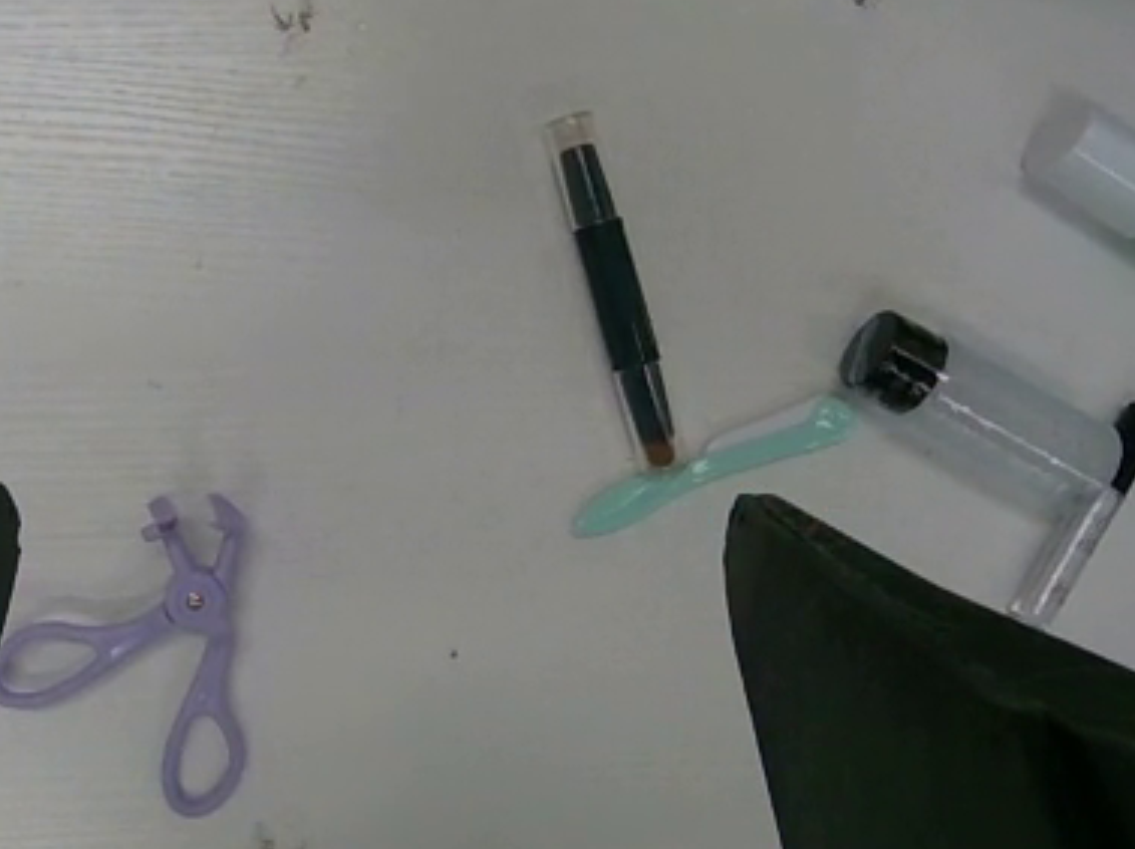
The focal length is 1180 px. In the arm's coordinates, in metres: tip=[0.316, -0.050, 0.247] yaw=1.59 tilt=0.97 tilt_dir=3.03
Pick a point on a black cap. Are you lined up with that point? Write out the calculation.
Black cap: at (895, 359)
Where the gripper would land, going straight down: (260, 485)
Offset right in the image ≈ 0.201 m
Offset up in the image ≈ 0.040 m
Image right, in the arm's axes = (cos(yaw), sin(yaw)) = (cos(1.59), sin(1.59)) = (-0.019, 1.000)
Image up, in the arm's axes = (-sin(yaw), cos(yaw)) = (-1.000, -0.019)
Move = offset right × image right + offset up × image up = 0.201 × (-0.019, 1.000) + 0.040 × (-1.000, -0.019) = (-0.044, 0.200) m
Goal = tip + move = (0.316, -0.050) + (-0.044, 0.200) = (0.272, 0.150) m
Distance to move = √((-0.044)² + 0.200²) = 0.205 m
Lined up (within 0.02 m)? 0.205 ≥ 0.02, so no
